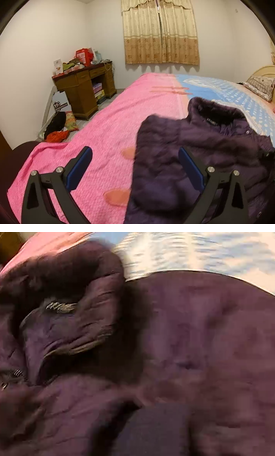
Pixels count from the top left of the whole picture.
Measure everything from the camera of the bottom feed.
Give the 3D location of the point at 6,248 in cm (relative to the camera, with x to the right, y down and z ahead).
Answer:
(-108.1, -89.2, 171.5)

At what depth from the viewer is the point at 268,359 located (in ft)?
0.436

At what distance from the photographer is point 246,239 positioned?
0.271m

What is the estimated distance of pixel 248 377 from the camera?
13.0 cm

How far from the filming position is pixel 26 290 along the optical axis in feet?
0.943

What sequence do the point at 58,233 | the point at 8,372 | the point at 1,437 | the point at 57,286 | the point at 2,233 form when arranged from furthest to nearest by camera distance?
the point at 2,233 → the point at 58,233 → the point at 57,286 → the point at 8,372 → the point at 1,437

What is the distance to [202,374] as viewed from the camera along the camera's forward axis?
0.145 meters

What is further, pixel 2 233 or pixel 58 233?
pixel 2 233

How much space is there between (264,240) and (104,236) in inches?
12.48

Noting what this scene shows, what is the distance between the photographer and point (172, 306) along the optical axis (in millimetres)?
191

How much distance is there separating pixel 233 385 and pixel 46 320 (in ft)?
0.793

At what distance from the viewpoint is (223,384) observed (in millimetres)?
132

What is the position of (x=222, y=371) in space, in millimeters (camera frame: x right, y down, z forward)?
(54, 15, 139)

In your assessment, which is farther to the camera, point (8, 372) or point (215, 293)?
point (8, 372)

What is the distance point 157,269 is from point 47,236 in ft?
1.957

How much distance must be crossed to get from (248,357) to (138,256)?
24.7cm

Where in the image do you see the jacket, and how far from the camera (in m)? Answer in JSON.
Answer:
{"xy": [240, 366], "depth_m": 0.137}

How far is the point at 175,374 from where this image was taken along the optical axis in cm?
15.4
